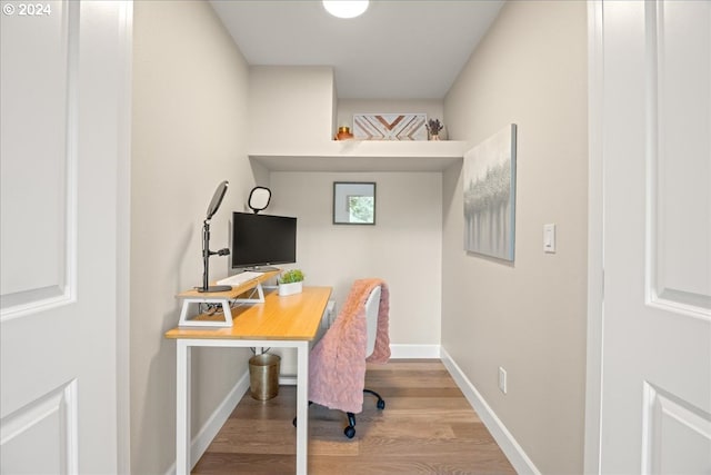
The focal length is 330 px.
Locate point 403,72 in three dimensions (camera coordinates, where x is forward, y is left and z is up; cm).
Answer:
(261, -38, 130)

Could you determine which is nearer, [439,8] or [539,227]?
[539,227]

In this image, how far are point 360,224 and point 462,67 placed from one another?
5.05 ft

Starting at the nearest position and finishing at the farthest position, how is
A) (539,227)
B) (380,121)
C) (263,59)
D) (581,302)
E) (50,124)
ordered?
(50,124) → (581,302) → (539,227) → (263,59) → (380,121)

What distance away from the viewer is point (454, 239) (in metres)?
2.76

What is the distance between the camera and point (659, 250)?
717 mm

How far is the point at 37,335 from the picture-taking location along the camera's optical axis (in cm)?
61

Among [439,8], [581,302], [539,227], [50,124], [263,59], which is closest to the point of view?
[50,124]

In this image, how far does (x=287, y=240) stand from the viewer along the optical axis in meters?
2.61

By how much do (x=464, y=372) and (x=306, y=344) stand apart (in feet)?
5.14

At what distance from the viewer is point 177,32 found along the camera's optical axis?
1.52 meters

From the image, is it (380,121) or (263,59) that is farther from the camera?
(380,121)

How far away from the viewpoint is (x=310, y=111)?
2.49 meters

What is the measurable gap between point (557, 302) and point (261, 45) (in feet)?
7.66

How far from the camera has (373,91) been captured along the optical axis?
2.96 m

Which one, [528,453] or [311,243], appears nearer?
[528,453]

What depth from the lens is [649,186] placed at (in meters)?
0.74

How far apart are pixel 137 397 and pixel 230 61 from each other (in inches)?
77.8

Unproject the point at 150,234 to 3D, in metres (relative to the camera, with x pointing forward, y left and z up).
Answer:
(1.35, 0.84, 0.01)

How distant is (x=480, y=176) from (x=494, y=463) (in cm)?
163

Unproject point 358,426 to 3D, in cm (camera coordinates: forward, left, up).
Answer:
(206, -2, -119)

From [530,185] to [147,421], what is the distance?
6.49ft

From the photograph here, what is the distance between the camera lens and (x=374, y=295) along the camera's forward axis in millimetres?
1996
